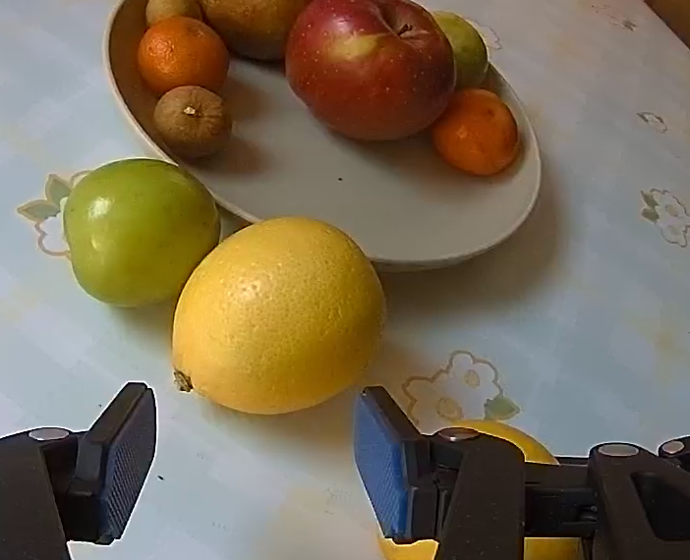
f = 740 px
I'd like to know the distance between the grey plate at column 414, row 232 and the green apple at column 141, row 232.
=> Estimated: 124mm.
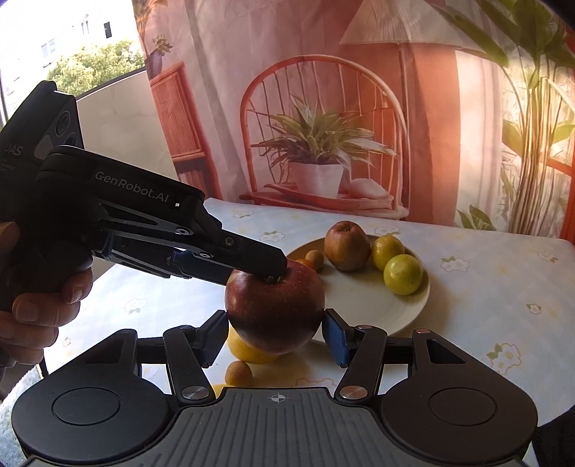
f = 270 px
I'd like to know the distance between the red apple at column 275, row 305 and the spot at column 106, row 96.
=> Estimated: 1115mm.
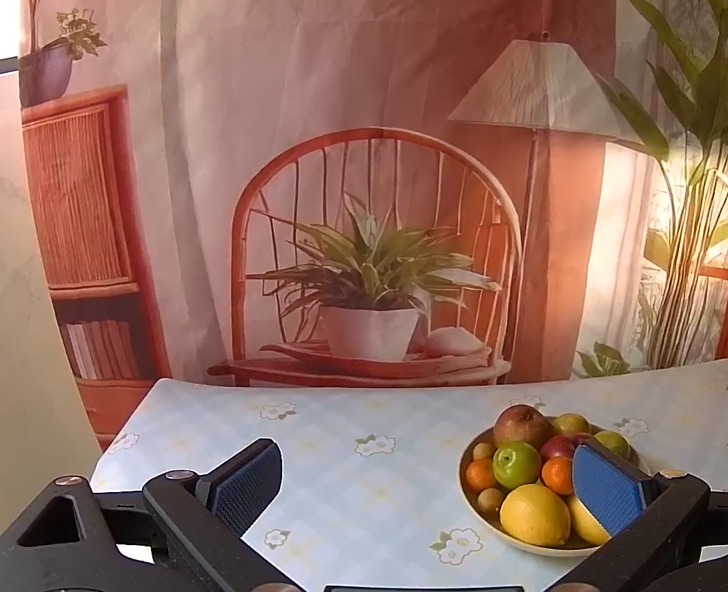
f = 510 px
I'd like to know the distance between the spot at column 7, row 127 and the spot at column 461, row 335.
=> Estimated: 847mm.
